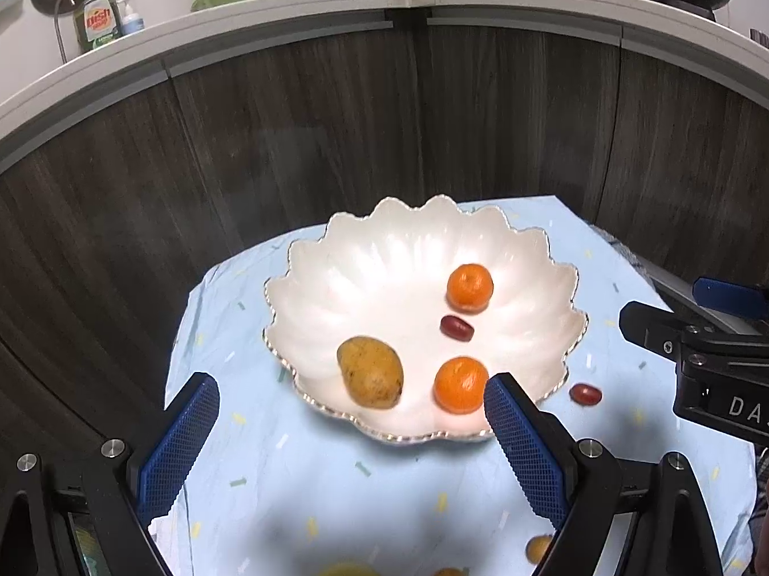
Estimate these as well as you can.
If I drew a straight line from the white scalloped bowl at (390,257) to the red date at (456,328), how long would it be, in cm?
12.1 cm
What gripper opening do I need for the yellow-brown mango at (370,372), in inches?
1.8 in
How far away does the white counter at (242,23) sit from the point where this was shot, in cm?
34.3 cm
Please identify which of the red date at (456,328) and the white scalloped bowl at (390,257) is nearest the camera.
the red date
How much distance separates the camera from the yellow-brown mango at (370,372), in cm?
25.9 cm
